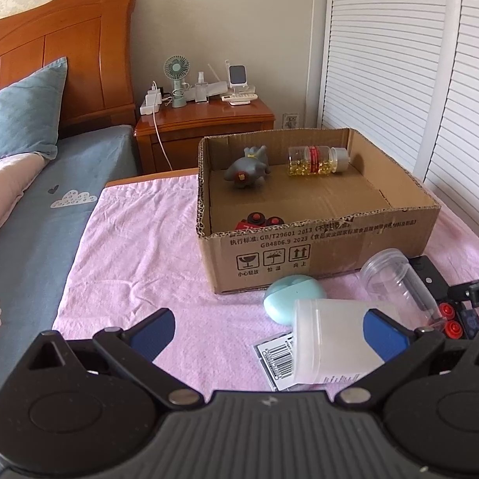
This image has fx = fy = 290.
### Judging by true size rather than image size, which is smaller: the pill bottle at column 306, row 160 or the brown cardboard box at column 327, row 229?
the pill bottle

### Which lateral direction should the brown cardboard box at column 327, row 229 be displaced in so that it is horizontally centred in the frame, the camera remaining stationary?
left

### From the camera's point of view, does the brown cardboard box at column 327, row 229 need to move closer or farther to get to the pill bottle?
farther

